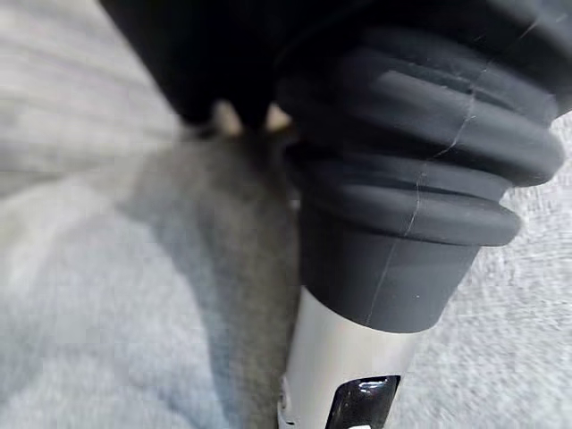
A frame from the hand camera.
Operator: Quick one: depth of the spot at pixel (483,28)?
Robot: About 6.6 centimeters from the camera.
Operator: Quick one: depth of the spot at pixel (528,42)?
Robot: About 6.7 centimeters from the camera.
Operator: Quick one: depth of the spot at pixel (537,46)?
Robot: About 6.8 centimeters from the camera.
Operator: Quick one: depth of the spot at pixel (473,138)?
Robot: About 6.8 centimeters from the camera.
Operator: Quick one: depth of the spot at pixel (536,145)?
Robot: About 7.3 centimeters from the camera.
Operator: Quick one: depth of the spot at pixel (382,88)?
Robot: About 7.0 centimeters from the camera.
